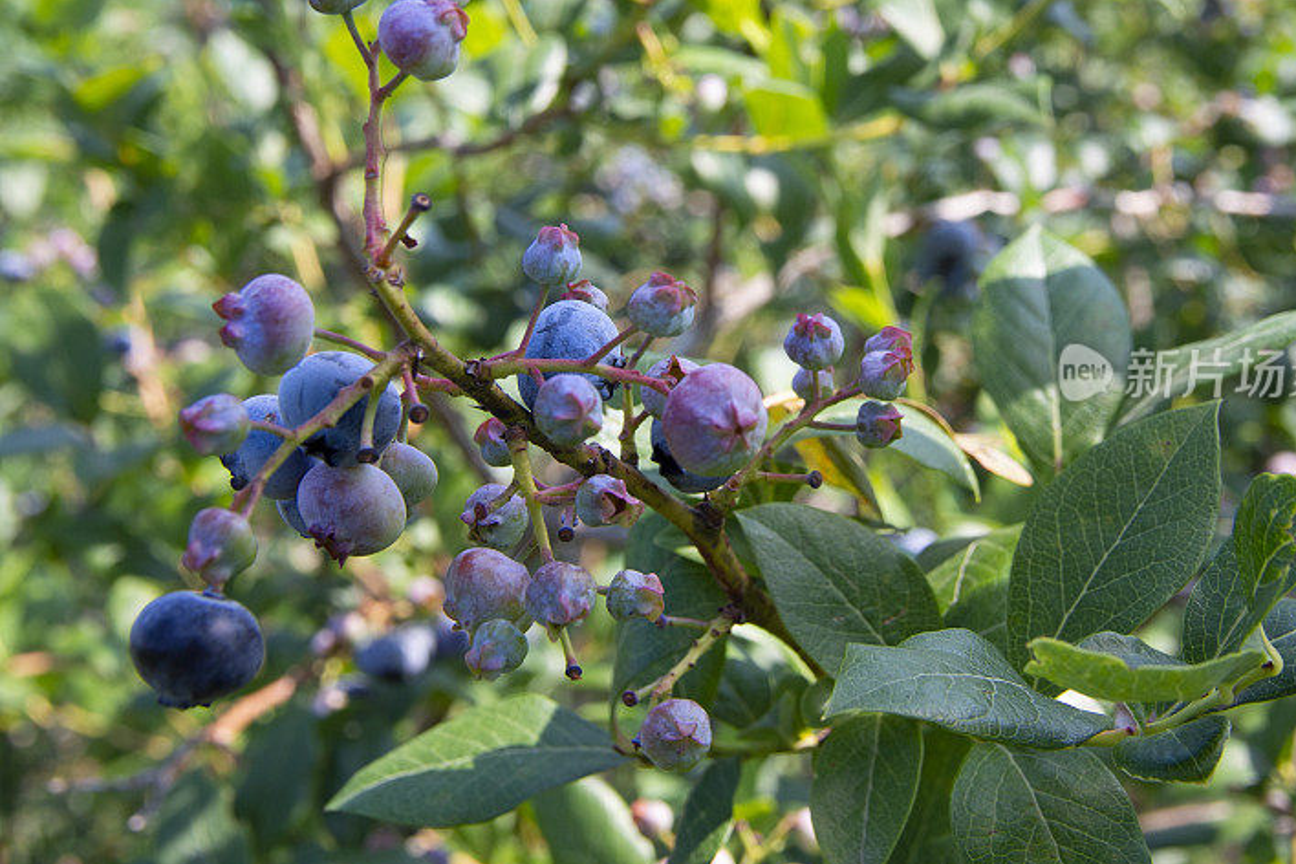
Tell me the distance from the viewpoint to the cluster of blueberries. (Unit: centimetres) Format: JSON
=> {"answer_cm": 16.7}
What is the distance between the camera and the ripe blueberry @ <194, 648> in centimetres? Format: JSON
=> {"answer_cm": 17.0}
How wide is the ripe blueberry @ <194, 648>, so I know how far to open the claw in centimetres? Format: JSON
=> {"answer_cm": 1.4}
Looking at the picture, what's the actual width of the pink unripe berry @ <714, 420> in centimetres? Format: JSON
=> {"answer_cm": 1.2}
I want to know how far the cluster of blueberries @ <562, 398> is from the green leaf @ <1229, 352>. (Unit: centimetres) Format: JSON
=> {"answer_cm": 9.7}
